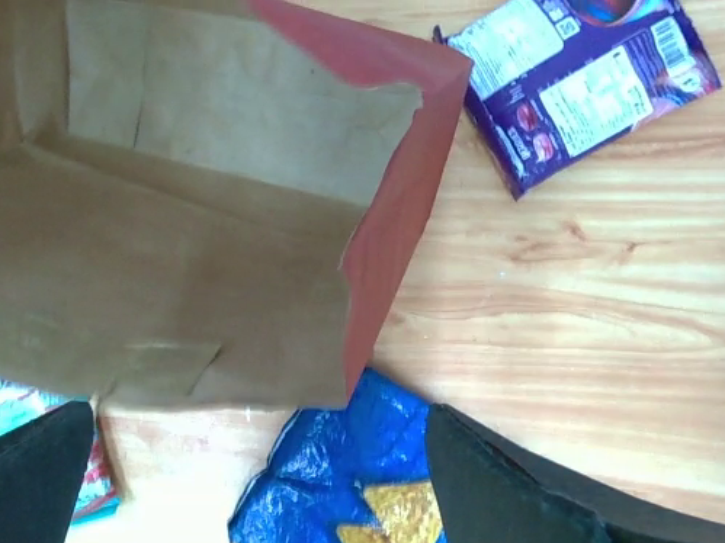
Prompt: I need to line up with the purple packet at x=573, y=71. How far sideways? Reply in plain English.
Response: 8.1 inches to the right to line up with the purple packet at x=573, y=71.

Prompt: How far should the hand move laterally to line up with the bag at x=141, y=202? Tell me briefly.
Response: About 3.8 inches to the left.

Prompt: How far must the end effector move forward until its tips are level with the bag at x=141, y=202? Tell me briefly.
Response: Something like 10.7 inches.

Prompt: Give me the depth of the purple packet at x=573, y=71. Tell me briefly.
Response: Depth: 15.0 inches.

